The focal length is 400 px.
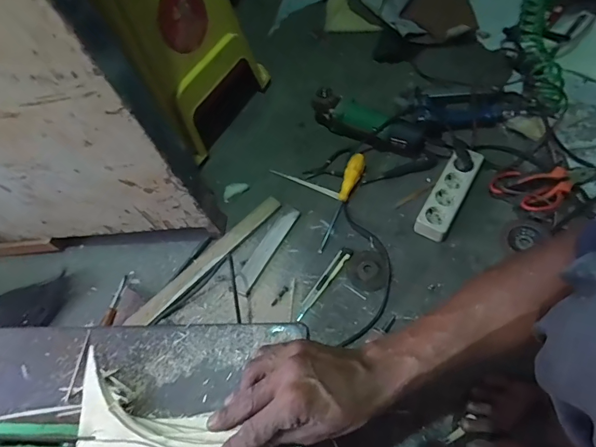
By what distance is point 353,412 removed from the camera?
338mm

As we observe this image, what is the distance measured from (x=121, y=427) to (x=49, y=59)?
383 millimetres

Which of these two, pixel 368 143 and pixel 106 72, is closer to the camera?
pixel 106 72

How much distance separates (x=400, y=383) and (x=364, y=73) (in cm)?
78.2

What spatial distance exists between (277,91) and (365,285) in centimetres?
50.6

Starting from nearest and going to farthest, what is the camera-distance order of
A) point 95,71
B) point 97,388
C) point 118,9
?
point 97,388
point 95,71
point 118,9

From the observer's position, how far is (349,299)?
702 mm

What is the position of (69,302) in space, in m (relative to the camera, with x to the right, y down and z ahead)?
(-0.416, 0.144, 0.755)

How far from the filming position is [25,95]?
0.478 metres

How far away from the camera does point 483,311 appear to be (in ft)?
1.194

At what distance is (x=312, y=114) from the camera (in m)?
0.926

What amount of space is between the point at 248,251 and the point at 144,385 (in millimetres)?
373

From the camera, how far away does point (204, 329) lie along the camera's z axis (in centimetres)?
44.6

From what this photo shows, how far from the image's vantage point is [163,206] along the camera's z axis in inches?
27.14

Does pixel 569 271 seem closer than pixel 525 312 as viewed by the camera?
Yes

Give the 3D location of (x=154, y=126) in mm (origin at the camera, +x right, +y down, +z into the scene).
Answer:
(-197, -133, 560)

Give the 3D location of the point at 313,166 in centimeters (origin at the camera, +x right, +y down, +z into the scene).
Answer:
(3.7, -13.2, 92.6)

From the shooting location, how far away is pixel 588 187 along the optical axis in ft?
2.457

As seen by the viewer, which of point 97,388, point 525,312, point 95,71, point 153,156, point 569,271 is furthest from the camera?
point 153,156

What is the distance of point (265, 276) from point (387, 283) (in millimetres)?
218

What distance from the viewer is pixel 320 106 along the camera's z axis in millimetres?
856

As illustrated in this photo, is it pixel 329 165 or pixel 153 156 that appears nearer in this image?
pixel 153 156

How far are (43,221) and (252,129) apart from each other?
0.450m
